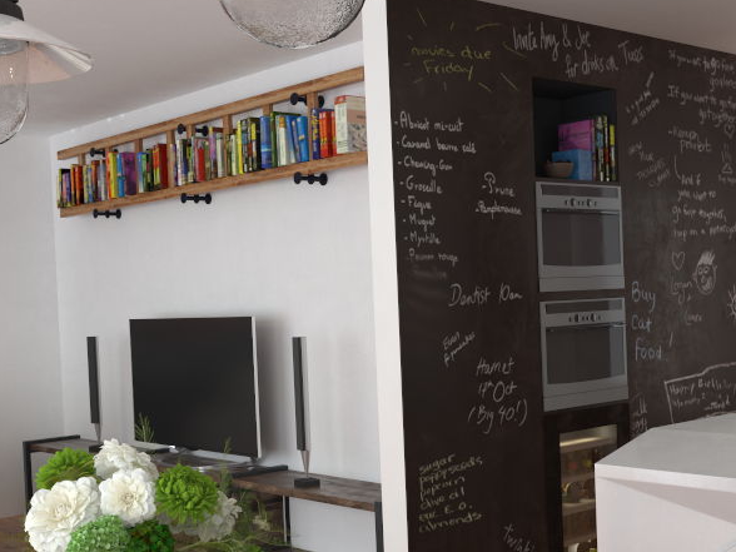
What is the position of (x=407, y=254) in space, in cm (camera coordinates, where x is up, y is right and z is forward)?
(8, 15, 417)

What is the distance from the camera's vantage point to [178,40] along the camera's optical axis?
16.3 ft

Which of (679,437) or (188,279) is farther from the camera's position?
(188,279)

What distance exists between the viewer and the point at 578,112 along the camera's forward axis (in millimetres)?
5220

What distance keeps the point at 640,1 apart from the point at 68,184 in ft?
12.6

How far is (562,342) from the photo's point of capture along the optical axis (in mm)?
4739

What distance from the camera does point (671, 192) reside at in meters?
5.32

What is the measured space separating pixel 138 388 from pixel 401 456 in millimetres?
2614

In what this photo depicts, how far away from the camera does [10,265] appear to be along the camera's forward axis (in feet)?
24.0

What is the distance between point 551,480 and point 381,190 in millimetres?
1453

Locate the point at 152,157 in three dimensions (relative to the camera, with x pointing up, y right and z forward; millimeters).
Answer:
(656, -1196, 6200)

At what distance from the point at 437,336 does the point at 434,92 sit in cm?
94

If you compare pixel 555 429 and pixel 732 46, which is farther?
pixel 732 46

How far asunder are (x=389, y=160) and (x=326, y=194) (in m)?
1.18

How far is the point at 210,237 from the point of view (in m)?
6.07

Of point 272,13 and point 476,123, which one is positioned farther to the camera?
point 476,123

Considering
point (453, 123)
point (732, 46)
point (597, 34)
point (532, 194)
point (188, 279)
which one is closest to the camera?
point (453, 123)

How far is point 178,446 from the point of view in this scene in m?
6.01

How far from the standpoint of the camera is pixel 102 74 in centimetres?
561

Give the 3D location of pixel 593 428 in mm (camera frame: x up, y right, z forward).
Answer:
(-673, 996, 4857)

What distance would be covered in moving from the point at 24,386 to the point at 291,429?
8.46 feet

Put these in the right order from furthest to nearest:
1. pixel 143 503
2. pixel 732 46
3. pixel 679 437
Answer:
pixel 732 46, pixel 679 437, pixel 143 503

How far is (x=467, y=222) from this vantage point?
4.39 metres
